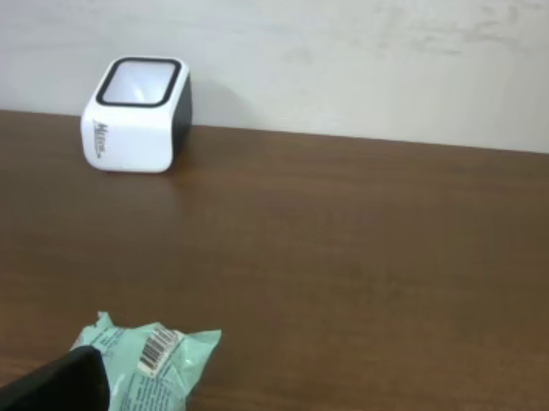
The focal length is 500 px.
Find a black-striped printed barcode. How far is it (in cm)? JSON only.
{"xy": [163, 339], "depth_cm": 26.8}
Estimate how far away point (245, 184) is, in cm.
51.6
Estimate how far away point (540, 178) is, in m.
0.574
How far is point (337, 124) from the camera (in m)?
0.635
